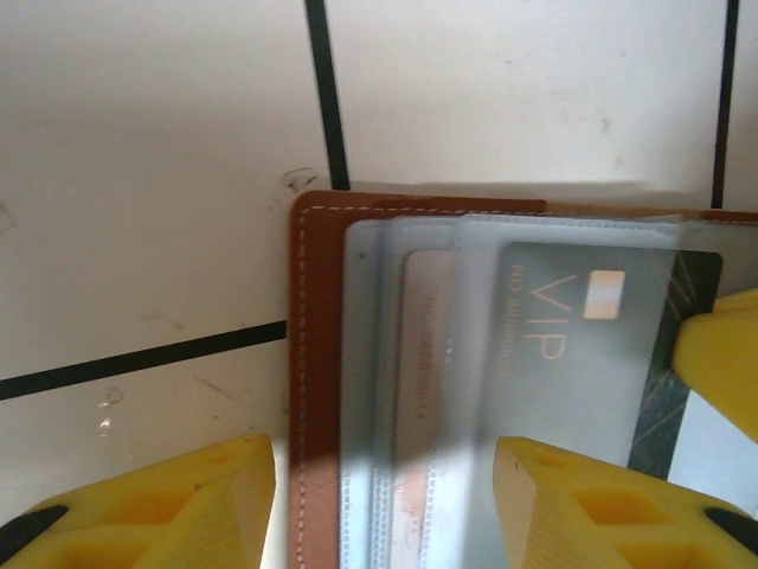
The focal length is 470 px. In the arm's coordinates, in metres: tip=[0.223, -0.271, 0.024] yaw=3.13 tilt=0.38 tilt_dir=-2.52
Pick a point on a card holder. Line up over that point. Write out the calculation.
Card holder: pixel (313, 391)
Spot straight below the gripper: (373, 438)
Error right in the picture ~ -0.012 m
Error up in the picture ~ 0.011 m
Picture right, in the arm's axes = (cos(yaw), sin(yaw)) = (cos(3.13), sin(3.13)) = (-1.000, 0.012)
Picture up, in the arm's axes = (-sin(yaw), cos(yaw)) = (-0.012, -1.000)
Move = error right * picture right + error up * picture up = -0.012 * (-1.000, 0.012) + 0.011 * (-0.012, -1.000) = (0.012, -0.011) m
New position = tip + move = (0.223, -0.271) + (0.012, -0.011) = (0.235, -0.282) m
Length of the move = sqrt(0.012**2 + (-0.011)**2) = 0.016 m
Lined up before moving (within 0.02 m)? 0.016 < 0.02, so yes
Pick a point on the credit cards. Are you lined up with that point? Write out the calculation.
Credit cards: pixel (569, 345)
Spot straight below the gripper: (373, 438)
Error right in the picture ~ 0.045 m
Error up in the picture ~ 0.018 m
Picture right, in the arm's axes = (cos(yaw), sin(yaw)) = (cos(3.13), sin(3.13)) = (-1.000, 0.012)
Picture up, in the arm's axes = (-sin(yaw), cos(yaw)) = (-0.012, -1.000)
Move = error right * picture right + error up * picture up = 0.045 * (-1.000, 0.012) + 0.018 * (-0.012, -1.000) = (-0.045, -0.017) m
New position = tip + move = (0.223, -0.271) + (-0.045, -0.017) = (0.178, -0.288) m
Length of the move = sqrt((-0.045)**2 + (-0.017)**2) = 0.048 m
Lined up (within 0.02 m)? 0.048 >= 0.02, so no
